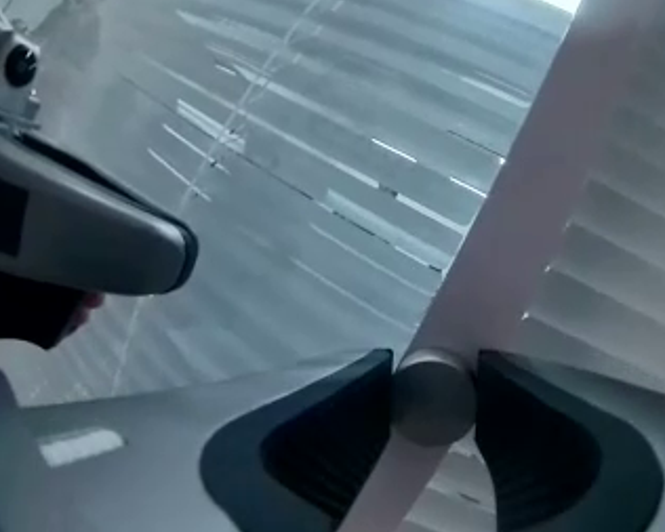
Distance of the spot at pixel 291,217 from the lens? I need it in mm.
181
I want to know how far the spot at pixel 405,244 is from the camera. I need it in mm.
157
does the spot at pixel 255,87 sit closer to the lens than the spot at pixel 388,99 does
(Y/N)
N
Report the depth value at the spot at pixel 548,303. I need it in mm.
127
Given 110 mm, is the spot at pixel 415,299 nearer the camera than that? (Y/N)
N
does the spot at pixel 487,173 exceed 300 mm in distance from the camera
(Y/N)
N
